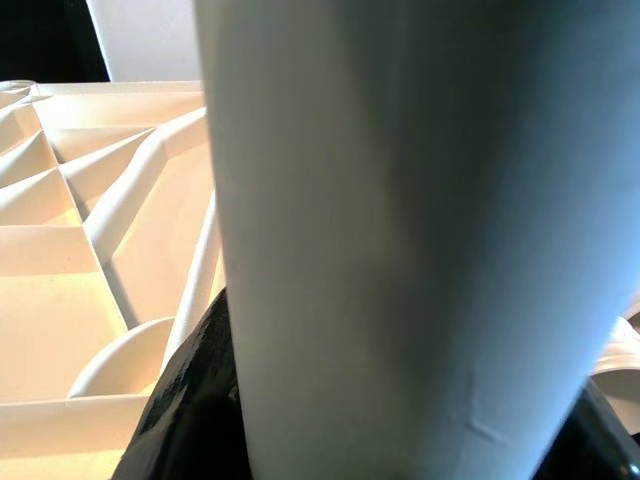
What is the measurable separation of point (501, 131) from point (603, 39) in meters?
0.013

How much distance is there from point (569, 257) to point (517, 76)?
2.2cm

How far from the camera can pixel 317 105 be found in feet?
0.159

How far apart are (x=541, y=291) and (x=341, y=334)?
0.026 meters

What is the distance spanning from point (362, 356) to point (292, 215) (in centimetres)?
2.2

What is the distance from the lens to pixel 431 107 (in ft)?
0.147

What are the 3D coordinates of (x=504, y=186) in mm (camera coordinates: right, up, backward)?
(21, 5, -46)

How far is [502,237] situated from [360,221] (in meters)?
0.017

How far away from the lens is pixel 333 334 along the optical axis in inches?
2.20

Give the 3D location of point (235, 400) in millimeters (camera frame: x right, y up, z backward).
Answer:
(-13, -26, -62)

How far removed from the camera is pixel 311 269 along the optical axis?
0.055 meters

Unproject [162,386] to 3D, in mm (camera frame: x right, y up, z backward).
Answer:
(-24, -24, -62)

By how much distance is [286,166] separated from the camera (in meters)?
0.052

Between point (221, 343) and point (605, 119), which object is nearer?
point (605, 119)

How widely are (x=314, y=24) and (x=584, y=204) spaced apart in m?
0.037

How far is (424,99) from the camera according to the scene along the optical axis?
1.76 inches

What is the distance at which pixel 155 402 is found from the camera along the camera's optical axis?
0.060 meters

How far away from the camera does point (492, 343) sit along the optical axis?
53 millimetres

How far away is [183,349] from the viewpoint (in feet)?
0.215
